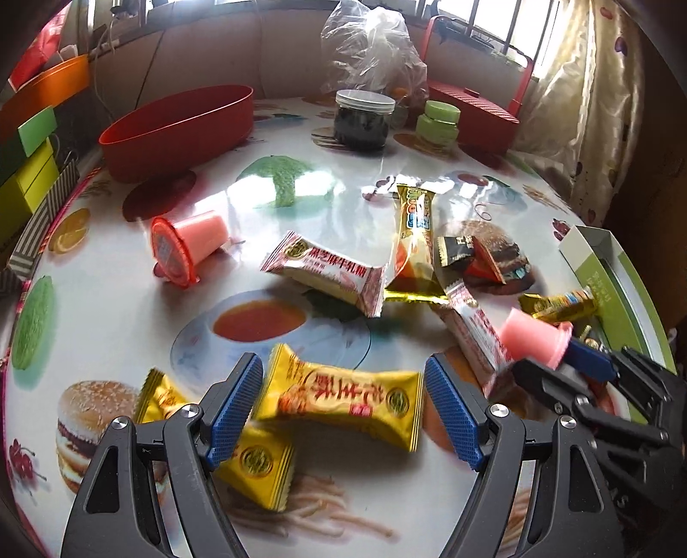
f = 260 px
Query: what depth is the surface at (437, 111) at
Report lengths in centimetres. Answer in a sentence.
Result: The z-distance from the camera to the surface at (437, 111) is 28 cm.
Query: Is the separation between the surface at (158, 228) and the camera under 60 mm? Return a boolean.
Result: False
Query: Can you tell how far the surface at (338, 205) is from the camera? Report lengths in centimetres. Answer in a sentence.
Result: Seen from the camera, the surface at (338, 205) lies at a depth of 21 cm.
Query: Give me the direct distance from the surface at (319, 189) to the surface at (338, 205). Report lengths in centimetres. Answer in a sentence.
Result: A string stretched from the surface at (319, 189) to the surface at (338, 205) would measure 3 cm.
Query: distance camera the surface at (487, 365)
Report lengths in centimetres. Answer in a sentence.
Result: The surface at (487, 365) lies at roughly 12 cm from the camera.
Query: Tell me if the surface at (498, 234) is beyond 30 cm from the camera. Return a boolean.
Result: False
